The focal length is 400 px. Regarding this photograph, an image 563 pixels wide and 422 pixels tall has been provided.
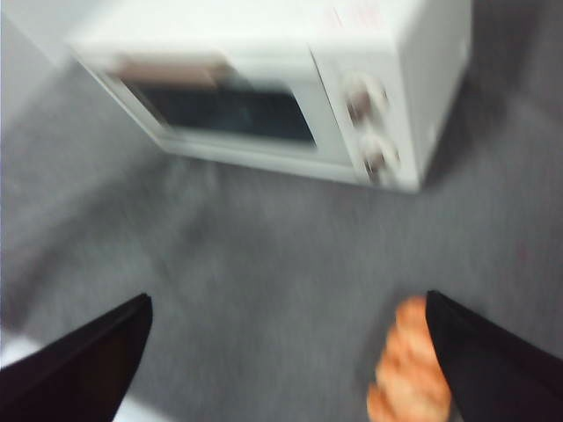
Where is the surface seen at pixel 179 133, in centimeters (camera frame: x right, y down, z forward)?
(-14.1, -9.9, 51.5)

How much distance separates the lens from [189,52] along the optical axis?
1.117ft

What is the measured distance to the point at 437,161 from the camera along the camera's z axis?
0.423 meters

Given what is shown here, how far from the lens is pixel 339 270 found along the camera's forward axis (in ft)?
1.304

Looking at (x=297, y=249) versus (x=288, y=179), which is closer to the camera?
(x=297, y=249)

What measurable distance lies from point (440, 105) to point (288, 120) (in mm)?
146

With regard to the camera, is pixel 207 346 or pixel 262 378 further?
pixel 207 346

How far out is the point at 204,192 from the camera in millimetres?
519

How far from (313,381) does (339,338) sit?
0.142ft

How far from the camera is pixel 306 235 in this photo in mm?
432

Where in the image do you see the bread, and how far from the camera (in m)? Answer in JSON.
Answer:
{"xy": [410, 369], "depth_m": 0.289}

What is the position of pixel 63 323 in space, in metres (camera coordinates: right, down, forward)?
(-0.273, 0.138, 0.484)

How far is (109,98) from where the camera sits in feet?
2.385

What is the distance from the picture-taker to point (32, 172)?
0.683 metres

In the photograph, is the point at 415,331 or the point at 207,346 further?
the point at 207,346

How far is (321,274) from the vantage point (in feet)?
1.318

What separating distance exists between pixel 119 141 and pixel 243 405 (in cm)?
46.6

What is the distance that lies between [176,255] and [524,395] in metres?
0.441
